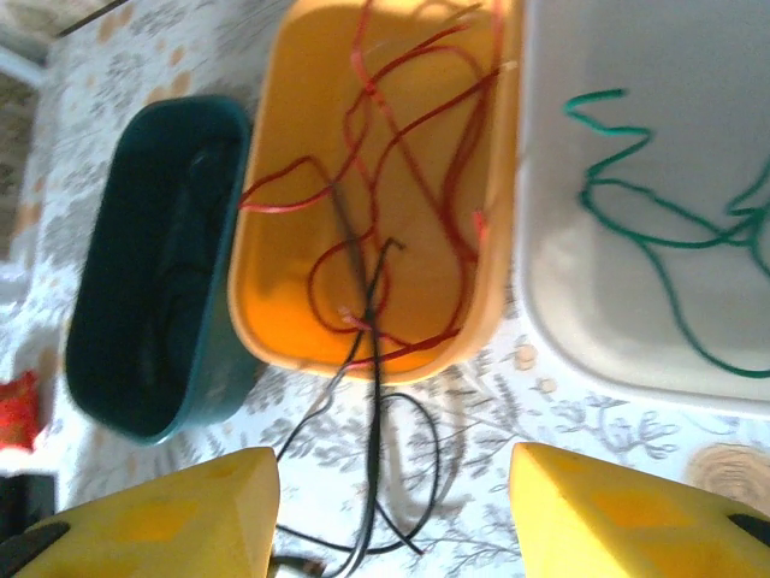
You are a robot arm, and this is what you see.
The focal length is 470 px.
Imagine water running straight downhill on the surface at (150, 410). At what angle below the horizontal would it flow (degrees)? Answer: 84
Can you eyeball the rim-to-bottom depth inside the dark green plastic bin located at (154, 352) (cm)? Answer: 6.2
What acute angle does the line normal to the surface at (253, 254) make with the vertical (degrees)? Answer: 83
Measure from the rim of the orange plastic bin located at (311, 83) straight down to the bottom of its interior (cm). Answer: 6.2
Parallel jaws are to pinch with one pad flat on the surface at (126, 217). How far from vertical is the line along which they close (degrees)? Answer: 85
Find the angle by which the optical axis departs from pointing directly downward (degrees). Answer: 32
